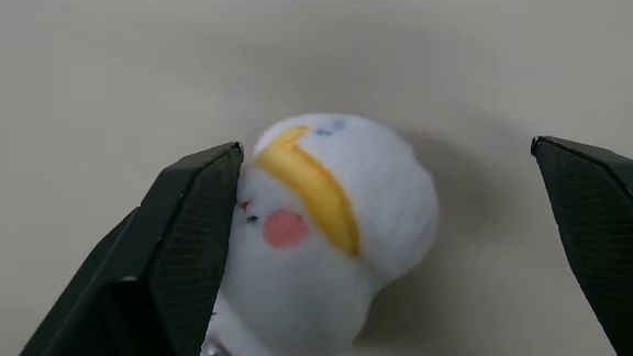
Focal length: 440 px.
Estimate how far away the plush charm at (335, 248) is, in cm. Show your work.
Physical span ≈ 4.2 cm
Edge pixels: (232, 228), (414, 264)
Span in the image = √((414 - 232)² + (264 - 228)²) = 186 px
Depth = focal length × physical span / span in the image = 440 × 4.2 / 186 = 9.9 cm
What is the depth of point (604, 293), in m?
0.075
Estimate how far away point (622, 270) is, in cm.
7.1
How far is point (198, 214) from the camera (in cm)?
7.4
